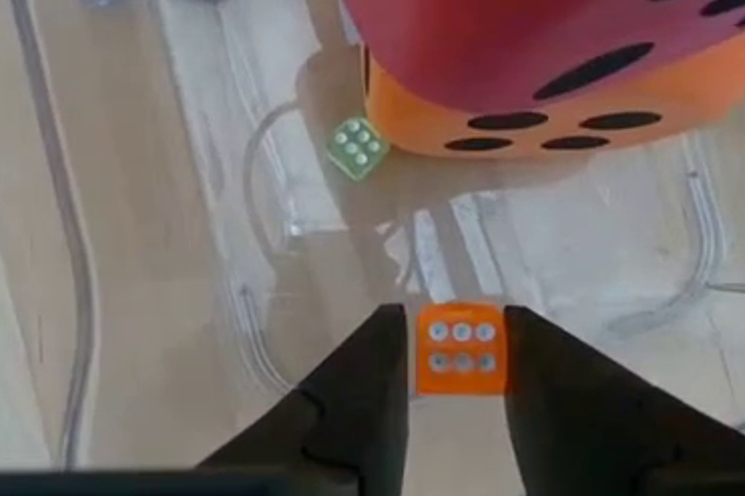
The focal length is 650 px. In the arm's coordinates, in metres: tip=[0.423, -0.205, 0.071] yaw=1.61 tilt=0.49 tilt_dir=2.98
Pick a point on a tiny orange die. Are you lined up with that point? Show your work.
Tiny orange die: at (462, 350)
Going straight down, the gripper lands at: (465, 334)
Offset right in the picture ≈ -0.002 m
Offset up in the picture ≈ -0.002 m
Picture right, in the arm's axes = (cos(yaw), sin(yaw)) = (cos(1.61), sin(1.61)) = (-0.039, 0.999)
Picture up, in the arm's axes = (-sin(yaw), cos(yaw)) = (-0.999, -0.039)
Move = offset right × picture right + offset up × picture up = -0.002 × (-0.039, 0.999) + (-0.002) × (-0.999, -0.039) = (0.002, -0.002) m
Target = tip + move = (0.423, -0.205) + (0.002, -0.002) = (0.425, -0.207) m
Distance to move = √(0.002² + (-0.002)²) = 0.003 m
Lined up (within 0.02 m)? 0.003 < 0.02, so yes
